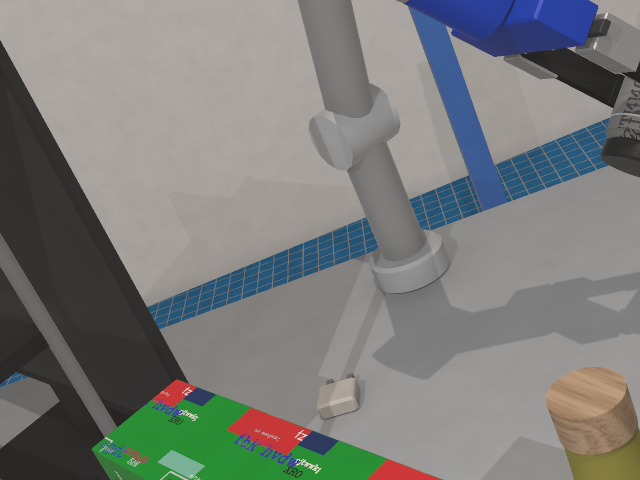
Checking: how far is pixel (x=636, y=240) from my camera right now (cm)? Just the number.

101.7

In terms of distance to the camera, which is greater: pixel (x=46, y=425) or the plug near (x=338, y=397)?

pixel (x=46, y=425)

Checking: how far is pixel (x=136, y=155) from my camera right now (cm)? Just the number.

296.4

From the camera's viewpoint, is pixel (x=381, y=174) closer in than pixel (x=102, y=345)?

no

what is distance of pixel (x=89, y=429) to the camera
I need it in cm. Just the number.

108.0

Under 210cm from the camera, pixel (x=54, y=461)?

yes

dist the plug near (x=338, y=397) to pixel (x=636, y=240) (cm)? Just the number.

35.1

